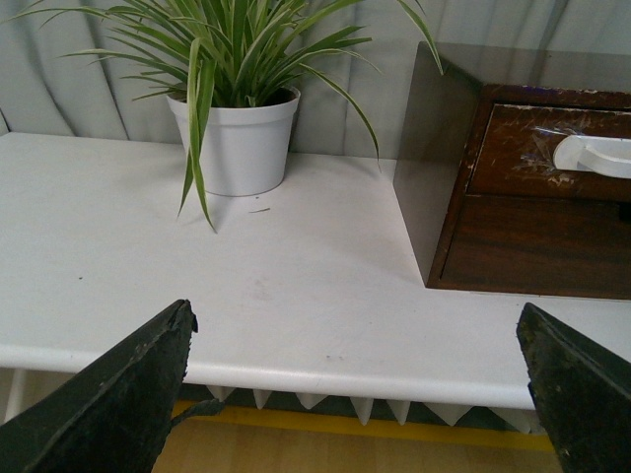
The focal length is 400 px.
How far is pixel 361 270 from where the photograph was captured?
1.426 feet

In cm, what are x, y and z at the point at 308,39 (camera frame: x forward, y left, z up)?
(58.1, 1.1, 30.0)

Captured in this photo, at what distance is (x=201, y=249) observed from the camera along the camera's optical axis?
1.480 ft

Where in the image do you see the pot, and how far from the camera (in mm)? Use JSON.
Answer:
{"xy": [238, 143], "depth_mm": 502}

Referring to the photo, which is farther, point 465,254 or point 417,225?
point 417,225

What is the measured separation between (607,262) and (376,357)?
25.3cm

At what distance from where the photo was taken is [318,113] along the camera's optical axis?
656 mm

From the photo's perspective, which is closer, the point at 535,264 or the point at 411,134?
the point at 535,264

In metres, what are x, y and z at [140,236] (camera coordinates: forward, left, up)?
(0.464, 0.207, 0.006)

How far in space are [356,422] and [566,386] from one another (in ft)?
3.537

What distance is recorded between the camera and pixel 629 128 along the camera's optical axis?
0.314 metres

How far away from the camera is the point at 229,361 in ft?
1.061

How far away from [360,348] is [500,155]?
0.203 metres

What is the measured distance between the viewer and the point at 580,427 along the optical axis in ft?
0.258

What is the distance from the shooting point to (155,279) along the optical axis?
0.405 meters

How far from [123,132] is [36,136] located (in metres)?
0.151

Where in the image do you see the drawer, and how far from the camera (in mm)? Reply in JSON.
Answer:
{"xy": [523, 148], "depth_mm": 324}

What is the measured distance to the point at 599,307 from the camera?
0.405 m

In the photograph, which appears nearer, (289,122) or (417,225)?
(417,225)
